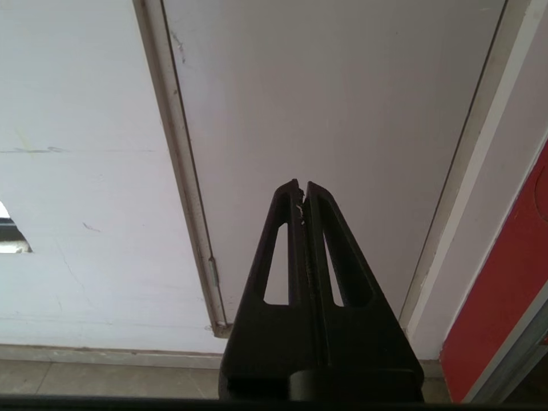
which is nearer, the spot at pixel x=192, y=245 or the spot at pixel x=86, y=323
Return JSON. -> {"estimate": "spot at pixel x=192, y=245"}
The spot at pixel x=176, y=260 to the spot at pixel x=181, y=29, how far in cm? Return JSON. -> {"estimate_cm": 50.4}
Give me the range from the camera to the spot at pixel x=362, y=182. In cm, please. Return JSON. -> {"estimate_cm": 73.9}
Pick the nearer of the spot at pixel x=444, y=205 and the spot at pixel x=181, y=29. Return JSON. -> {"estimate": "spot at pixel x=181, y=29"}
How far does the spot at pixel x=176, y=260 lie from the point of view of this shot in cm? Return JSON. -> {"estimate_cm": 86.7}
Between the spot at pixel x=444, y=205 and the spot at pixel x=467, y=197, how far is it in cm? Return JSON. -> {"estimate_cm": 6.0}
